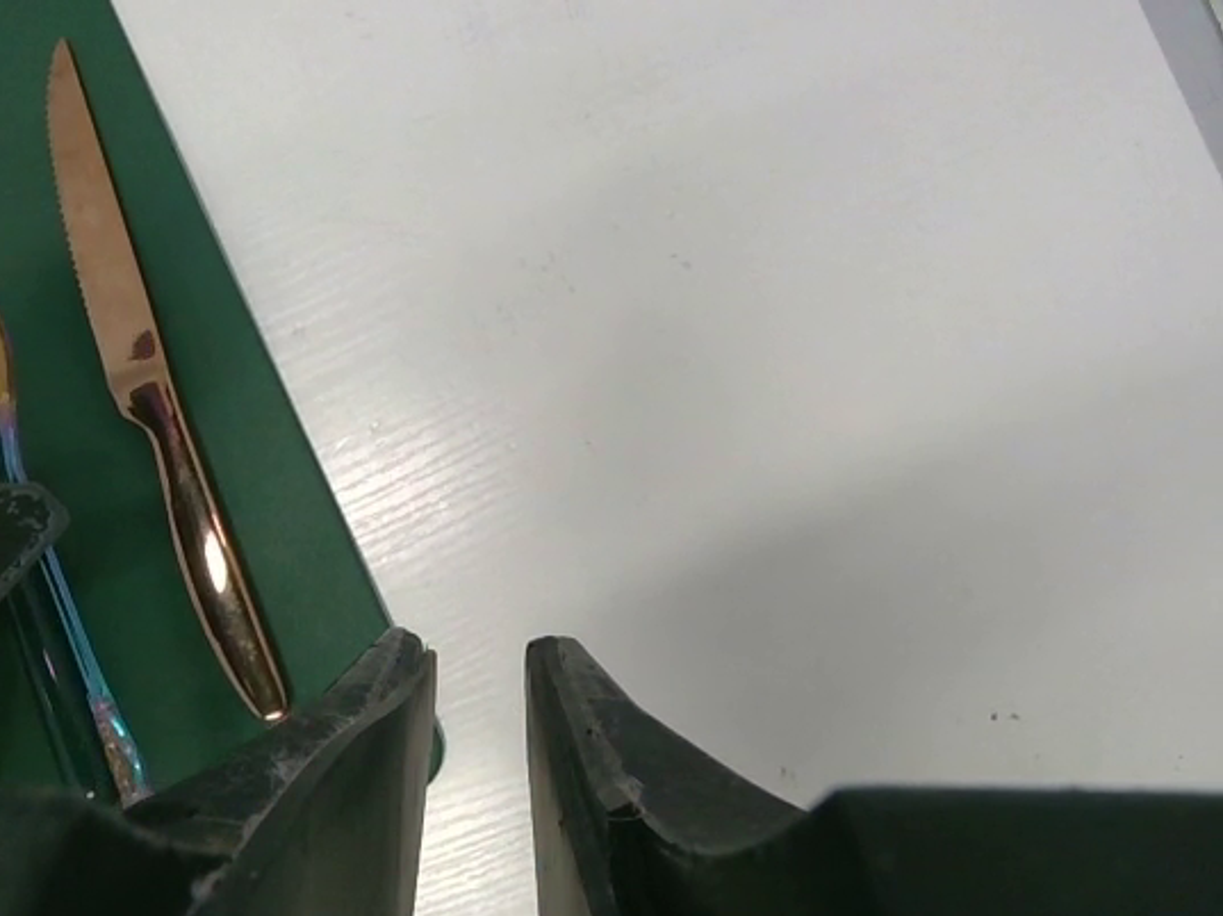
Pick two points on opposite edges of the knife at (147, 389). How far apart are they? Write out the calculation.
Physical size ≈ 20.2 cm
Endpoints: (48, 94), (257, 716)
Size in pixels = √((257 - 48)² + (716 - 94)²) = 656 px
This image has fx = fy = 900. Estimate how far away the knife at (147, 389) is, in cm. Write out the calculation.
Distance = focal length × physical size / size in pixels = 900 × 20.2 / 656 = 27.7 cm
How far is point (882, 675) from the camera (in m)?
0.262
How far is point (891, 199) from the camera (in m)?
0.261
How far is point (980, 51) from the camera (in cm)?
26.0
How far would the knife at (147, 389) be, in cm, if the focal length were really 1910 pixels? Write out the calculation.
Distance = focal length × physical size / size in pixels = 1910 × 20.2 / 656 = 58.8 cm
